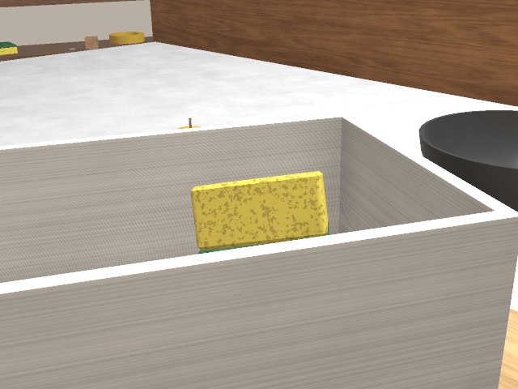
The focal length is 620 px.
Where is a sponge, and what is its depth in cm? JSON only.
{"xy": [259, 211], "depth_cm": 30.9}
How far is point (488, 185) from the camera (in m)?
0.51
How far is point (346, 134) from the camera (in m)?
0.45
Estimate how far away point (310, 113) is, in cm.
94.5
